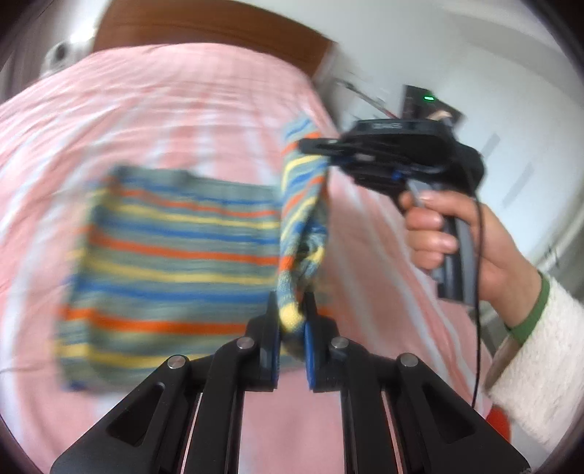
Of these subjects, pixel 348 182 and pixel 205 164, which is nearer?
pixel 205 164

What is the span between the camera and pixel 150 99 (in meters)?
0.39

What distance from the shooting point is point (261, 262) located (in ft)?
0.71

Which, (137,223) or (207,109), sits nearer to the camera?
(137,223)

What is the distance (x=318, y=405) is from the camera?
0.437 feet

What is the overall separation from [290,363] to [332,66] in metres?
2.16

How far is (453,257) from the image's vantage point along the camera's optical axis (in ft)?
0.48

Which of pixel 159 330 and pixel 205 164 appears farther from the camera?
pixel 205 164

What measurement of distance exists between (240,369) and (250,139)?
1.454ft

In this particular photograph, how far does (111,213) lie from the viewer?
166 mm

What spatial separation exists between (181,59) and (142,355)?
4.572ft

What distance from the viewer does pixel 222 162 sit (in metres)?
0.32

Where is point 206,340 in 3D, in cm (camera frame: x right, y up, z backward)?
(-5.9, -7.2, -14.0)

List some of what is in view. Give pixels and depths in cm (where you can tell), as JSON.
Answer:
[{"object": "striped knit garment", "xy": [175, 255], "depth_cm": 17.7}, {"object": "bed", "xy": [153, 109], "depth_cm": 35.4}, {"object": "fuzzy white sleeve", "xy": [540, 343]}, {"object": "glossy brown wooden headboard", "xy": [204, 26]}]

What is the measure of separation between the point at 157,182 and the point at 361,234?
0.29 m

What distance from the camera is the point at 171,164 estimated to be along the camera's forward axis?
258 millimetres

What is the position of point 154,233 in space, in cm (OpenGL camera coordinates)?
(-12.4, 0.5, -18.0)

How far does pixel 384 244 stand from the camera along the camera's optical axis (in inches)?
13.83
